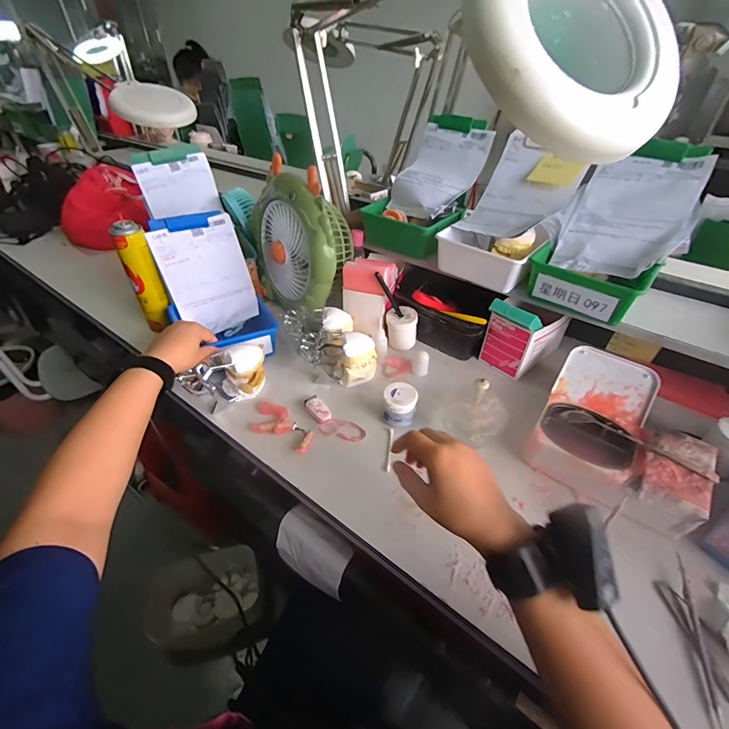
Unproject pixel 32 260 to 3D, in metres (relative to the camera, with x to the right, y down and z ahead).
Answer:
(-0.919, -0.288, 1.027)

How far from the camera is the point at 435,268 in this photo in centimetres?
67.0

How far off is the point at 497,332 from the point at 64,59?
1.562m

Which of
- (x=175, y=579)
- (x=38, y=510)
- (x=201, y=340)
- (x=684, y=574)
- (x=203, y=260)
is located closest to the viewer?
(x=38, y=510)

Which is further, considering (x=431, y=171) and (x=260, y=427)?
(x=431, y=171)

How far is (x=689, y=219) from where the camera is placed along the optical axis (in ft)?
1.611

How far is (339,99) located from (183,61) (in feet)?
2.500

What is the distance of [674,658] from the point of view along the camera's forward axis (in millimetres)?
353

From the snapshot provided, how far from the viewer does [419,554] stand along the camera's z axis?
0.420 meters

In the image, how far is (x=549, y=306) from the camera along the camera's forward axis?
1.910 ft

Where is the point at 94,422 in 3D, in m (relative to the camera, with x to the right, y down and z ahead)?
(-0.297, 0.064, 0.408)

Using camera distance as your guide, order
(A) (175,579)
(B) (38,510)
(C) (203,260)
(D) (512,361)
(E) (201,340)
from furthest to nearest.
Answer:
(A) (175,579) → (C) (203,260) → (D) (512,361) → (E) (201,340) → (B) (38,510)

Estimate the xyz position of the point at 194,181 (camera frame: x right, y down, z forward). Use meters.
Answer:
(-0.367, -0.395, 0.801)

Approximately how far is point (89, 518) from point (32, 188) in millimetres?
1287

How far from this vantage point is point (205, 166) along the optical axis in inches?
31.48

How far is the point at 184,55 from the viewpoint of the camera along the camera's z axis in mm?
1736

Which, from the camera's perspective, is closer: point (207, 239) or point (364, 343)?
point (364, 343)

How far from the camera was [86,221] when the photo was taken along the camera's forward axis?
3.281 ft

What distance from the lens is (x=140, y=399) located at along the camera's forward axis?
0.449 meters

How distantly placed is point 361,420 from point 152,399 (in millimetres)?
287

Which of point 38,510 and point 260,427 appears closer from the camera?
point 38,510

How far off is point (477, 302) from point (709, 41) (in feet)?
1.738

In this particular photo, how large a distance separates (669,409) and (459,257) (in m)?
0.403
